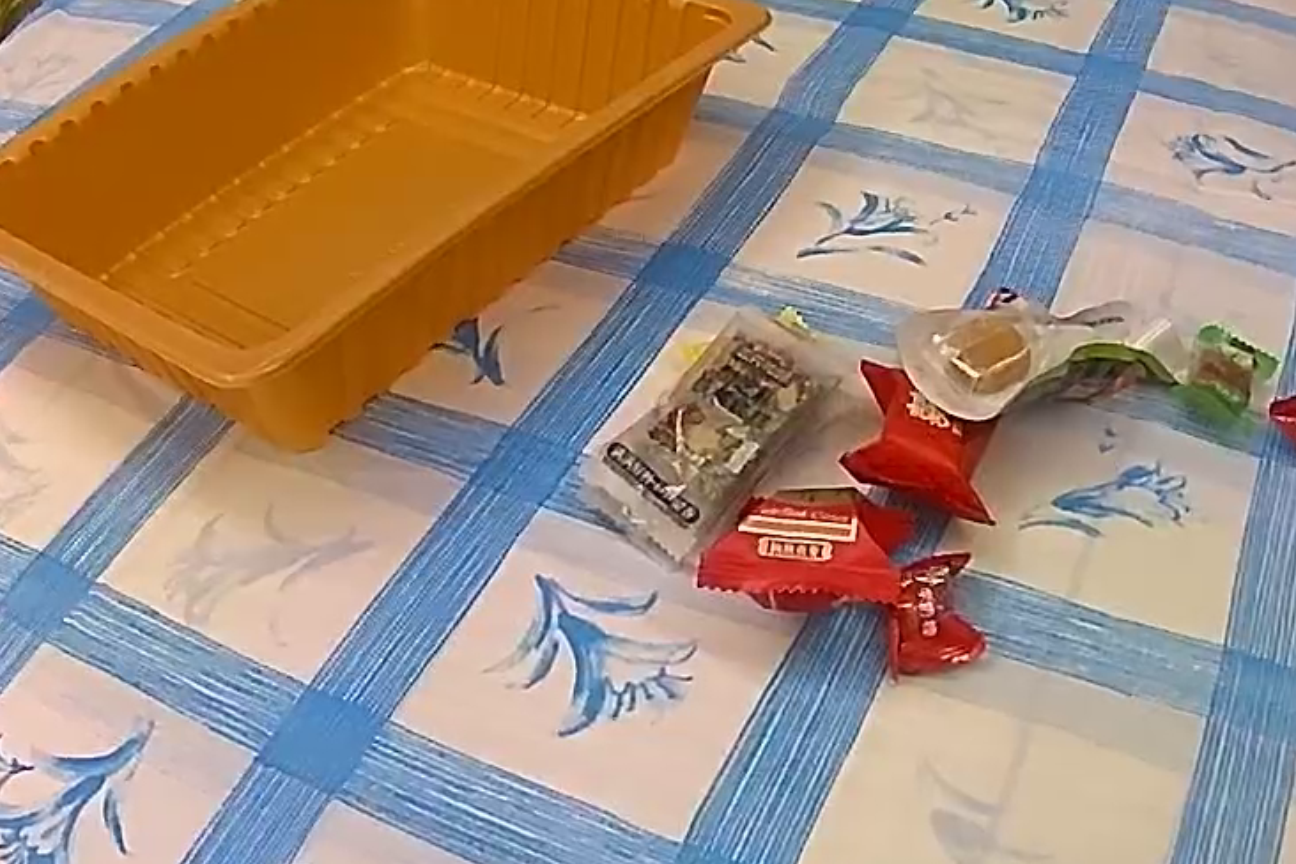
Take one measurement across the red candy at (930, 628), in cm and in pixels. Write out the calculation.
Physical size ~ 2.9 cm
Endpoints: (916, 562), (940, 668)
Size in the image = sqrt((940 - 916)**2 + (668 - 562)**2) = 109 px
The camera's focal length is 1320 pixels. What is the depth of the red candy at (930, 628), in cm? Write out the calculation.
Depth = focal length * physical size / size in the image = 1320 * 2.9 / 109 = 35.1 cm
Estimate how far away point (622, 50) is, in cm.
52.1
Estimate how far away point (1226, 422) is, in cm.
42.0
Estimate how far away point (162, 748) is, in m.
0.34
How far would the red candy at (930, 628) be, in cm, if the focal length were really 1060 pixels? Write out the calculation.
Depth = focal length * physical size / size in the image = 1060 * 2.9 / 109 = 28.2 cm
